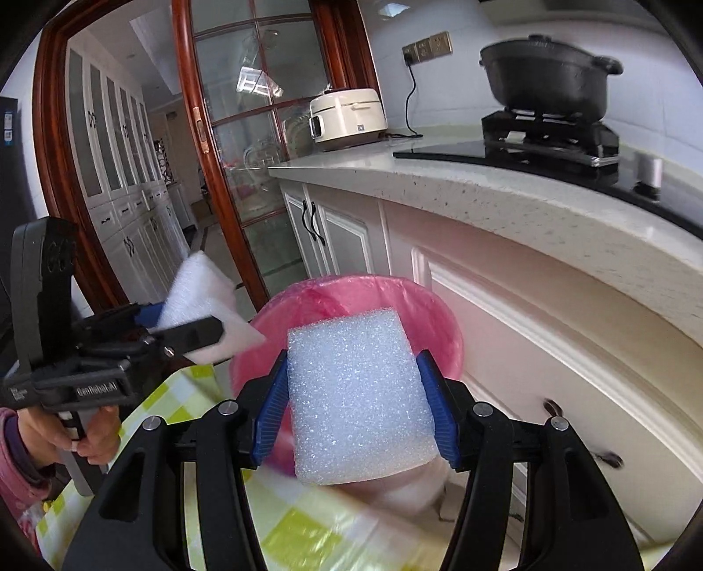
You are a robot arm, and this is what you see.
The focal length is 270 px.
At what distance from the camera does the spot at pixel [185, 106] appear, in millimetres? Roughly 777 millimetres
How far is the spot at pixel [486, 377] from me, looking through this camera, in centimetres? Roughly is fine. Roughly 32 centimetres
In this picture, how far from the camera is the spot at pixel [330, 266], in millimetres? Roughly 812 millimetres
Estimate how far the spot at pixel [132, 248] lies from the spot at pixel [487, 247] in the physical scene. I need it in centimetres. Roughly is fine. Roughly 199 centimetres
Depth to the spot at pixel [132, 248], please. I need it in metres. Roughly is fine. Roughly 1.37 metres
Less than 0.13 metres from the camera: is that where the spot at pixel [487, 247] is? No
